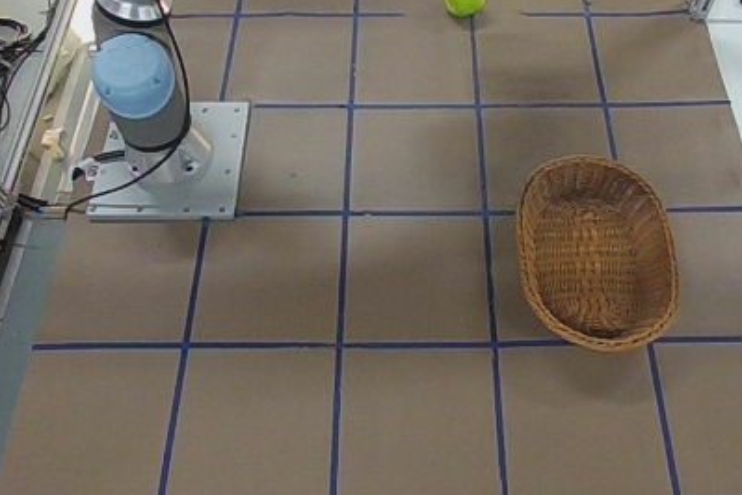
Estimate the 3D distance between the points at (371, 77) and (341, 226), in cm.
34.4
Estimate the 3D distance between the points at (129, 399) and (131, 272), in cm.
21.5
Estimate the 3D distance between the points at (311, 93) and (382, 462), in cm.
70.5
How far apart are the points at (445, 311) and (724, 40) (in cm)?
92.0
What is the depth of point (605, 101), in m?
1.303
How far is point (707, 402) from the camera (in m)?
1.011
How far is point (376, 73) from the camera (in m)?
1.343
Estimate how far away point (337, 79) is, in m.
1.338
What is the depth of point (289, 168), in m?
1.228
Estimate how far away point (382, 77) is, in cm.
134.1
